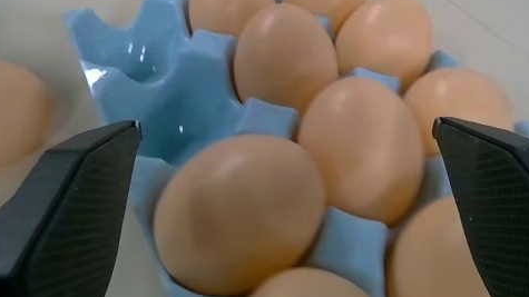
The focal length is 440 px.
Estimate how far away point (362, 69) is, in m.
0.181
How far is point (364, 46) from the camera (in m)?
0.184
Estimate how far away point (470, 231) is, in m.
0.087
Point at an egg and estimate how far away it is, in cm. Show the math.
Location: (359, 132)
Edges: (333, 84), (400, 219)
Span in pixels = √((400 - 333)² + (219 - 84)²) = 151 px
Actual span ≈ 4.8 cm
Distance = focal length × actual span / span in pixels = 440 × 4.8 / 151 = 14.0 cm
